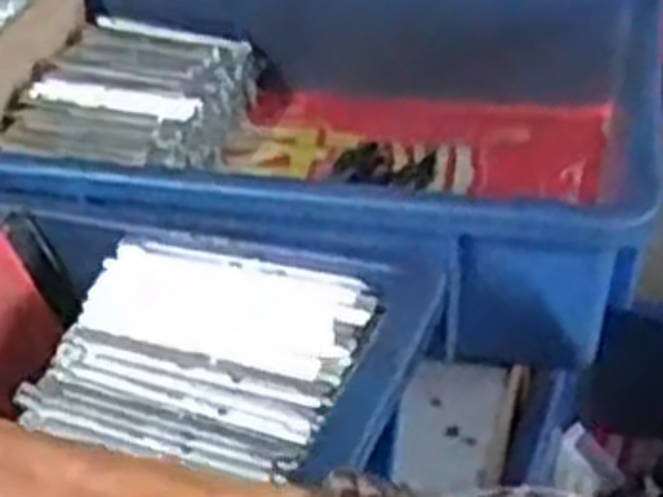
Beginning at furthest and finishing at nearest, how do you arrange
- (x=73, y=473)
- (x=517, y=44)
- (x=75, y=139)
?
(x=517, y=44) → (x=75, y=139) → (x=73, y=473)

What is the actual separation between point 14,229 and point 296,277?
10.7cm

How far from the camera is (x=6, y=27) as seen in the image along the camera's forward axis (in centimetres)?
70.3

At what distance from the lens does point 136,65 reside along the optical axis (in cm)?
73.0

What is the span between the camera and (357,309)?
46.8 cm

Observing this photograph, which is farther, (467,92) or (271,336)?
(467,92)

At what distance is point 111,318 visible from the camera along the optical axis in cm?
45.6

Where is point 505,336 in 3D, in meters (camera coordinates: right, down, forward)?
(0.067, 0.034, 0.547)

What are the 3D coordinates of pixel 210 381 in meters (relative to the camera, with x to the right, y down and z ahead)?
(-0.038, 0.042, 0.437)

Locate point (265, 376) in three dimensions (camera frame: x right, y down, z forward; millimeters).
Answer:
(-21, 41, 438)

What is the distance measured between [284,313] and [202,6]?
403 millimetres

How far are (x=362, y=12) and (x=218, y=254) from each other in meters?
0.338

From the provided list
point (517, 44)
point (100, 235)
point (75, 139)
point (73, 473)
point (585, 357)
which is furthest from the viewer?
point (517, 44)

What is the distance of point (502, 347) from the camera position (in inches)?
21.74

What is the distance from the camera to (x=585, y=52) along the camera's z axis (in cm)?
73.3

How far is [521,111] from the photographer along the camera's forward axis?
76.2cm

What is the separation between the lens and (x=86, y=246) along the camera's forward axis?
503 mm

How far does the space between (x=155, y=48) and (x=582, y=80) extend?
0.742 ft

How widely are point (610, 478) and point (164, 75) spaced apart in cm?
29.8

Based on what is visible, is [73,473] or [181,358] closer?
[73,473]

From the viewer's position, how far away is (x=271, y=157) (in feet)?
2.391

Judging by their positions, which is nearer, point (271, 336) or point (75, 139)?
point (271, 336)
